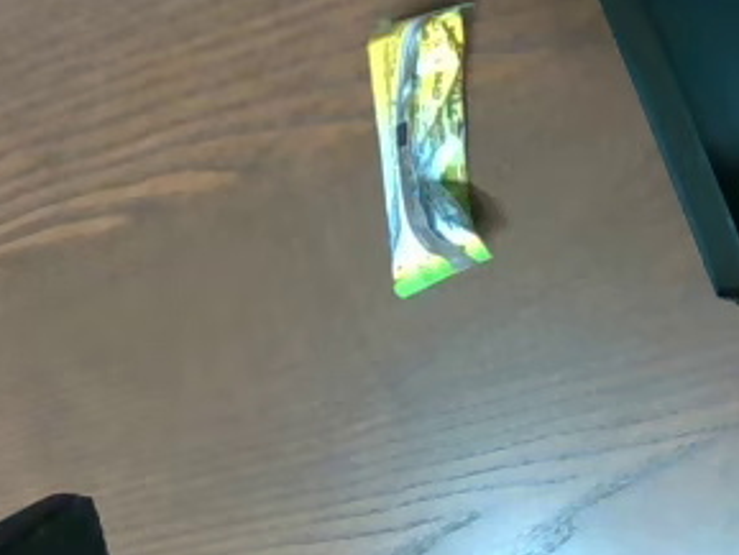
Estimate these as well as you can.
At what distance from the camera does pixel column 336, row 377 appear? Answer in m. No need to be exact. Maybe 0.39 m.
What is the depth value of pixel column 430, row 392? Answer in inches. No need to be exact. About 15 in from the camera.
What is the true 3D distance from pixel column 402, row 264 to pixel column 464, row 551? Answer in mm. Just about 131 mm.
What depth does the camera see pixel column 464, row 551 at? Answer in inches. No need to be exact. Somewhere near 15 in.
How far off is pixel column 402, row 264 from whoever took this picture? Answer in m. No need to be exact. Its depth is about 0.37 m.
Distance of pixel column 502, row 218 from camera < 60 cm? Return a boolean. true
